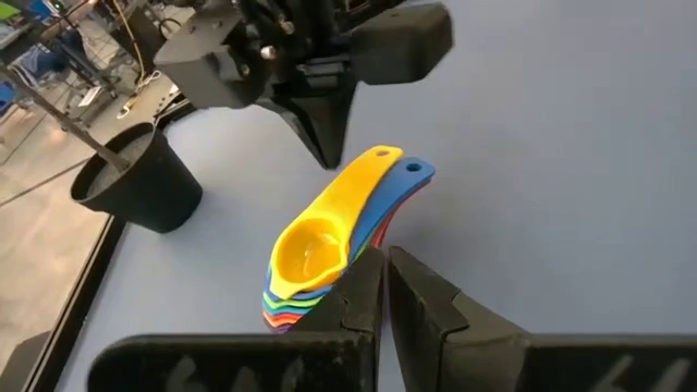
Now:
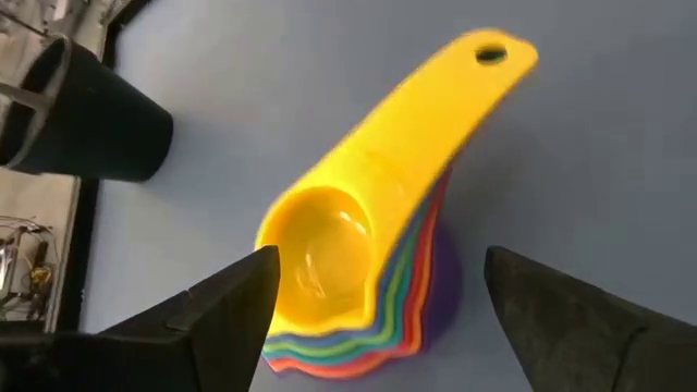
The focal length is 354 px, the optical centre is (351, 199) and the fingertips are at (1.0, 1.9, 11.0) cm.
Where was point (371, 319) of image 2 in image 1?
[344, 265]
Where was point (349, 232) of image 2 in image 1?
[325, 244]
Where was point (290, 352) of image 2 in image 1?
[289, 307]
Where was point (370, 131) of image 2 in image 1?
[334, 186]
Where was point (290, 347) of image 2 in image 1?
[289, 303]
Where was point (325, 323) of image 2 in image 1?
[319, 276]
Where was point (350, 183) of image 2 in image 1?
[326, 212]
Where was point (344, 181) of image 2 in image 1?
[323, 211]
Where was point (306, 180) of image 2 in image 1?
[301, 216]
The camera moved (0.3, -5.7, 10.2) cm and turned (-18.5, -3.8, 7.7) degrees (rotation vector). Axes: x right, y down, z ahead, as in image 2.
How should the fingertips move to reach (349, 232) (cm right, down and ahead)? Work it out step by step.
In image 1: (325, 244)
Lens distortion: small
Without the rotation = (325, 244) rotated by (18.5, 3.8, -7.7) degrees = (347, 130)
Shift in y = 130 − 232 = -102 px
Pixels from centre = 130 − 199 = -69 px
Depth = (focal length × move down − pixels from centre × move ahead) ÷ shift = (354 × (-5.7) − (-69) × 10.2) ÷ (-102) = (-2017.8 − (-703.8)) ÷ (-102) = -1314 ÷ (-102) = 12.9 cm
Right of the camera = (x − centre x) × depth ÷ focal length = (349 − 351) × 12.9 ÷ 354 = -0.1 cm
Down from the camera = (y − centre y) × depth ÷ focal length = (232 − 199) × 12.9 ÷ 354 = 1.2 cm
Offset = (right, down, depth) − fingertips = (-0.1, 1.2, 12.9) − (1.0, 1.9, 11.0) = (-1.1, -0.7, 1.9) cm
Between the fingers? no
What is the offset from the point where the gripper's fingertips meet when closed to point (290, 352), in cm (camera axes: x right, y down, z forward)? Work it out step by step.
In image 1: (289, 307)
Lens distortion: small
Without the rotation = (289, 307) rotated by (18.5, 3.8, -7.7) degrees = (322, 195)
Shift in y = 195 − 352 = -157 px
Pixels from centre = 195 − 199 = -4 px
Depth = (focal length × move down − pixels from centre × move ahead) ÷ shift = (354 × (-5.7) − (-4) × 10.2) ÷ (-157) = (-2017.8 − (-40.8)) ÷ (-157) = -1977 ÷ (-157) = 12.6 cm
Right of the camera = (x − centre x) × depth ÷ focal length = (290 − 351) × 12.6 ÷ 354 = -2.2 cm
Down from the camera = (y − centre y) × depth ÷ focal length = (352 − 199) × 12.6 ÷ 354 = 5.4 cm
Offset = (right, down, depth) − fingertips = (-2.2, 5.4, 12.6) − (1.0, 1.9, 11.0) = (-3.2, 3.5, 1.6) cm
Between the fingers? no
